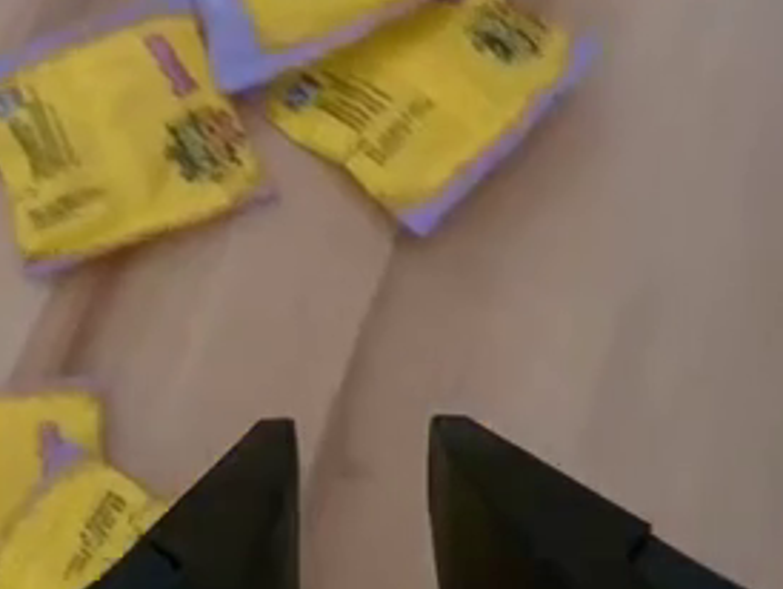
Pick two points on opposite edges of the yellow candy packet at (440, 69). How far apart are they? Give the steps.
True span ≈ 7.2 cm
Edge pixels: (347, 170), (504, 0)
Apparent span = √((504 - 347)² + (170 - 0)²) = 231 px
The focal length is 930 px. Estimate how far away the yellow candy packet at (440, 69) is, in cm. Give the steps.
Depth = focal length · true span / apparent span = 930 · 7.2 / 231 = 29.0 cm
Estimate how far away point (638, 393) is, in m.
0.252
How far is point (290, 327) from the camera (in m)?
0.268
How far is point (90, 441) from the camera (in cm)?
25.8
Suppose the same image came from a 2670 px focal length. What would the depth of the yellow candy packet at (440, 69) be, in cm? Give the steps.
Depth = focal length · true span / apparent span = 2670 · 7.2 / 231 = 83.2 cm
